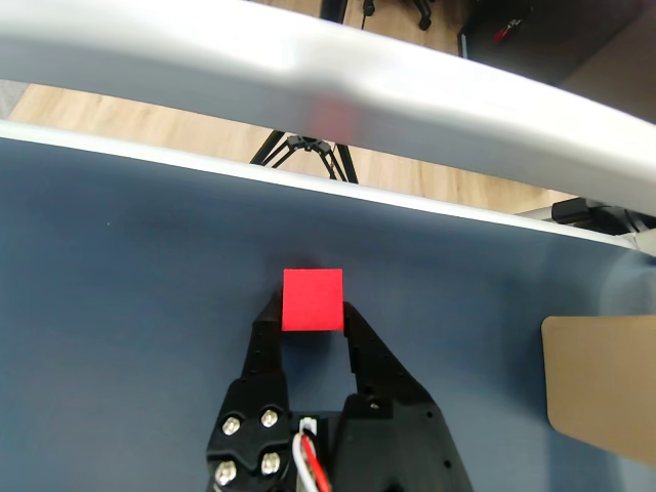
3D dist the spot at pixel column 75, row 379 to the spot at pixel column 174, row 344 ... 5 cm
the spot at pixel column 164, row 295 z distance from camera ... 15 cm
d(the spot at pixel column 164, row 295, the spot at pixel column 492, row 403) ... 22 cm
